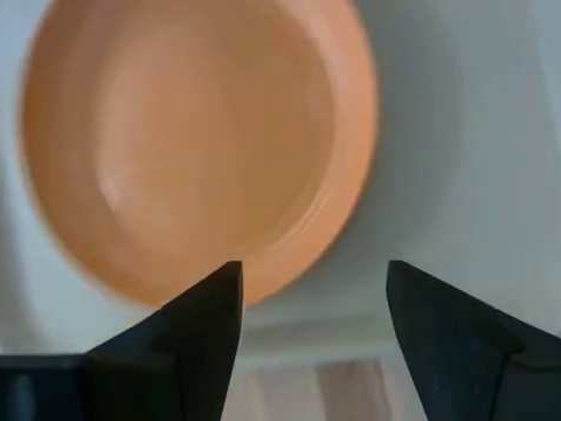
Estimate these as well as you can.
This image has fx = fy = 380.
the depth at the spot at [539, 275] in inches?
roughly 8.3 inches
how far away is the spot at [455, 313] from the spot at [539, 275]
Give it in inches.
roughly 7.1 inches
how far between the spot at [184, 367] and the spot at [533, 102]
Give it in inches.
roughly 9.2 inches
Which one is closer to the lens, the spot at [184, 367] or the spot at [542, 103], in this image?
the spot at [184, 367]
